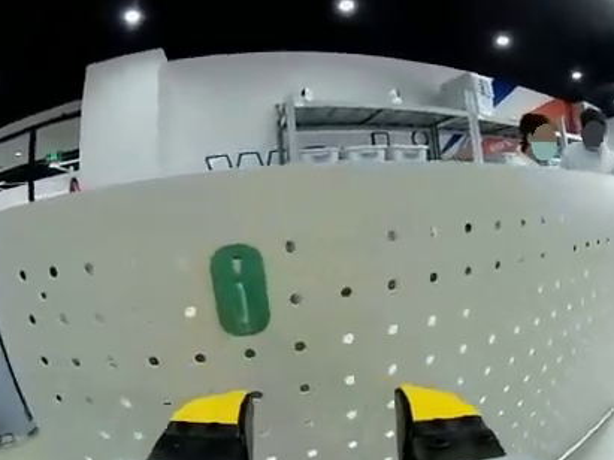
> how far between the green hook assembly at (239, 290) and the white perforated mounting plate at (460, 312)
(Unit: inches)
About 5.1 in.
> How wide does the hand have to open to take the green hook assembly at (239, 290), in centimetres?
Around 2.7 cm, I'd say.
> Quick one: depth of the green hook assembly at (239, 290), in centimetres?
The green hook assembly at (239, 290) sits about 14.6 cm away.
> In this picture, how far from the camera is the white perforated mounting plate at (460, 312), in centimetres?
Roughly 17.7 cm from the viewpoint.
